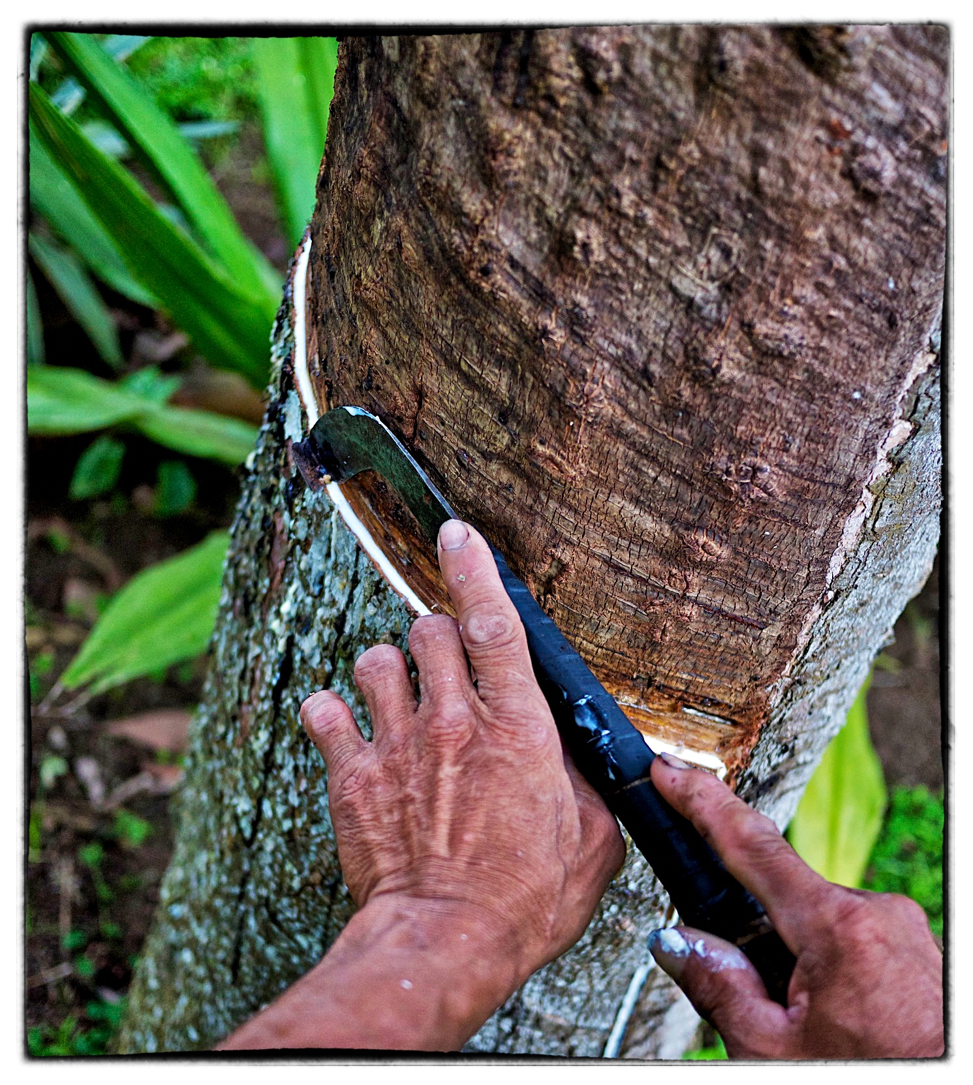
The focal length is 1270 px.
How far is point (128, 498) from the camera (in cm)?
82.7
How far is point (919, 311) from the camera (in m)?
0.289
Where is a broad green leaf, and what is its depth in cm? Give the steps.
Pixel: (162, 252)
Endpoints: (29, 85), (266, 373)
Apparent size = √((266 - 29)² + (373 - 85)²) = 373 px
True size ≈ 19.0 cm
Distance = focal length · true size / apparent size = 1270 · 19.0 / 373 = 64.7 cm
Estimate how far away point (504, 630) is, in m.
0.328
